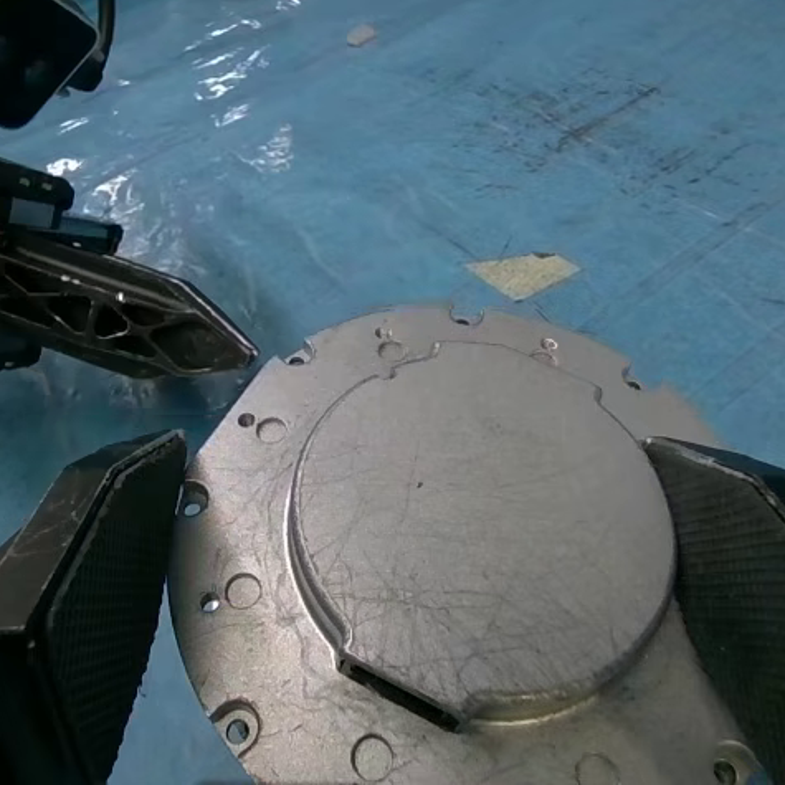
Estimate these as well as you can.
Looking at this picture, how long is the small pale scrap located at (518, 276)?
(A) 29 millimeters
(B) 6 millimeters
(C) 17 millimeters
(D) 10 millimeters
A
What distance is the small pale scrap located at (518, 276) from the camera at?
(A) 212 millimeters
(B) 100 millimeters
A
